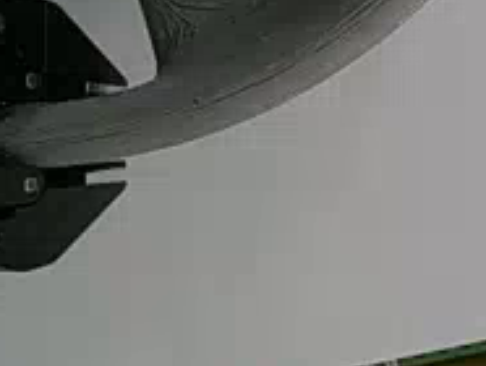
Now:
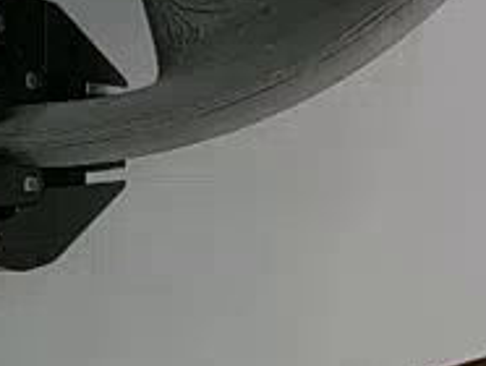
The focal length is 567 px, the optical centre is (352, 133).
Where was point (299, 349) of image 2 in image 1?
[252, 331]
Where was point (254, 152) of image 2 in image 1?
[221, 147]
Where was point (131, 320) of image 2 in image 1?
[98, 293]
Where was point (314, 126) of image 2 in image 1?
[279, 127]
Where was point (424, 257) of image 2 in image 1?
[374, 256]
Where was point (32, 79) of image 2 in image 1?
on the gripper
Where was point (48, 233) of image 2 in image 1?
on the gripper
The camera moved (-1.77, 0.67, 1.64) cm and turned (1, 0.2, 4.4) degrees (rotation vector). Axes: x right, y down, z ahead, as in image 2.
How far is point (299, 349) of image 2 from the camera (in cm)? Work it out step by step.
Match in image 1: (252, 331)
Lens distortion: small
With the camera's turn undone = (252, 331) rotated by (-1, -0.2, -4.4) degrees = (265, 350)
Shift in x = 265 - 299 = -34 px
Pixels from centre = 265 - 352 = -87 px
Depth = (focal length * move right - pixels from centre * move ahead) / shift = (567 * (-1.77) - (-87) * 1.64) / (-34) = (-1003.59 - (-142.68)) / (-34) = -860.91 / (-34) = 25.3 cm
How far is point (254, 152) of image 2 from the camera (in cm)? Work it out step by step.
Match in image 1: (221, 147)
Lens distortion: small
With the camera's turn undone = (221, 147) rotated by (-1, -0.2, -4.4) degrees = (221, 167)
Shift in x = 221 - 254 = -33 px
Pixels from centre = 221 - 352 = -131 px
Depth = (focal length * move right - pixels from centre * move ahead) / shift = (567 * (-1.77) - (-131) * 1.64) / (-33) = (-1003.59 - (-214.84)) / (-33) = -788.75 / (-33) = 23.9 cm
